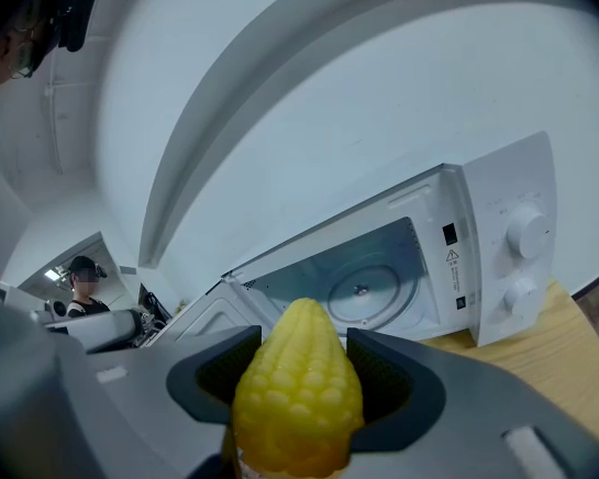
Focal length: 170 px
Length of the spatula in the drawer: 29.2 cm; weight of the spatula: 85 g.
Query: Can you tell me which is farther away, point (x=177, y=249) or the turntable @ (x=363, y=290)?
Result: Point (x=177, y=249)
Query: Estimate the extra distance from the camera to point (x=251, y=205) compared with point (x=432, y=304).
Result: Roughly 46.0 cm
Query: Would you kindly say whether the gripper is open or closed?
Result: Closed around an object
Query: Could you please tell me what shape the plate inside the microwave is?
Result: The plate inside the microwave is round.
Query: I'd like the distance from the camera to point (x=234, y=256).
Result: Roughly 86.1 cm
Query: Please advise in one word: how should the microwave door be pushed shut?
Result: Gently
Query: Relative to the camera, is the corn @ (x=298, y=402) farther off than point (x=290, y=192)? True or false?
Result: False
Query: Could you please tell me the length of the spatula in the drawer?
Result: The spatula in the drawer is 29.2 cm long.
